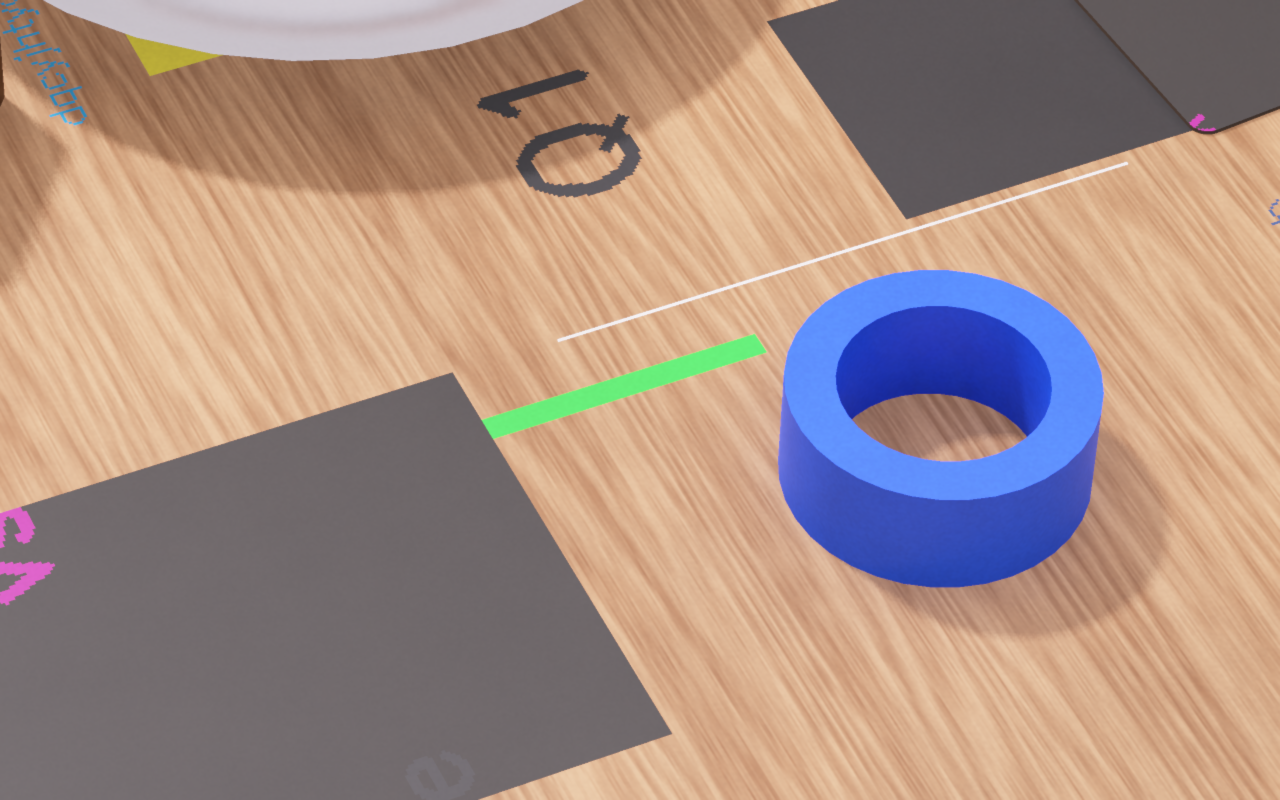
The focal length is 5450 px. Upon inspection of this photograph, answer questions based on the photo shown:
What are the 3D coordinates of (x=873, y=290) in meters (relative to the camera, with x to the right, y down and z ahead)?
(0.035, -0.016, 0.818)

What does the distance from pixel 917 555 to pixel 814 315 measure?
41mm

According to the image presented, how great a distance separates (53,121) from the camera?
0.87 m

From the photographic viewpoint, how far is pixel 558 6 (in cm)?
85.7

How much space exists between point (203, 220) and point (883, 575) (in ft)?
0.42

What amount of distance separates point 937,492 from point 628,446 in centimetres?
5.5

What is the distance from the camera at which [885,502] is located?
0.79m

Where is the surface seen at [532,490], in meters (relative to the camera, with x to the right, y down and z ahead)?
(-0.016, 0.014, 0.814)

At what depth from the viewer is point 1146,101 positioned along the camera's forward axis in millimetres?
877

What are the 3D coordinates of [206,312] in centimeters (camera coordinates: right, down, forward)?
(-6.7, -1.3, 83.8)

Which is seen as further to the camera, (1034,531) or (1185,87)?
(1185,87)

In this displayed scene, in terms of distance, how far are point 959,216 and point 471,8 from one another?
0.275 feet

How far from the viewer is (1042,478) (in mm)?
792

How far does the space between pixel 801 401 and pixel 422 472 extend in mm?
59

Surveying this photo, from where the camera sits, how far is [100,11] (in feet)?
2.80

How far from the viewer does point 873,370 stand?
82.2 cm

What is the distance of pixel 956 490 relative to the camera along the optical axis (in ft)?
2.59

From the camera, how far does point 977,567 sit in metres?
0.80

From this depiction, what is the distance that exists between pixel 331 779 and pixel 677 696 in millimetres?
52
